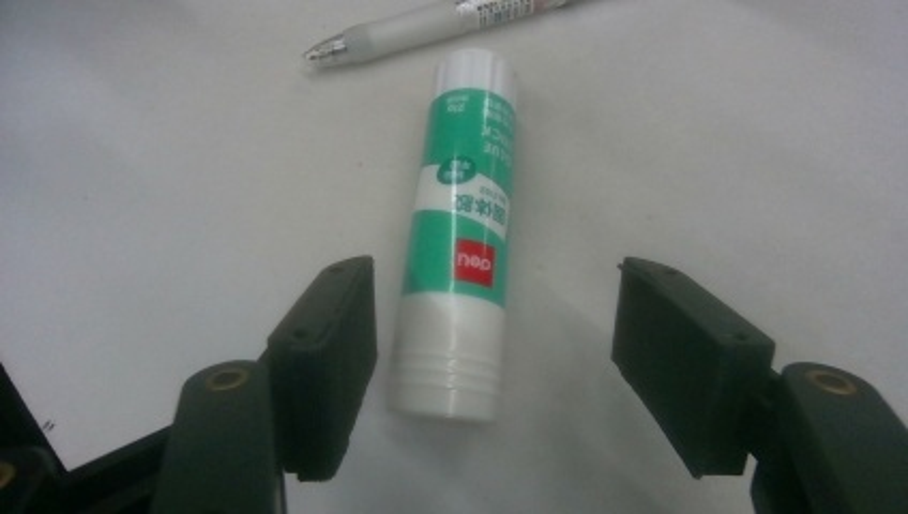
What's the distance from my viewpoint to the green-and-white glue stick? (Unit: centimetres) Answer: Approximately 10.6 cm
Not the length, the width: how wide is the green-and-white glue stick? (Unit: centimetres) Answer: Approximately 2.2 cm
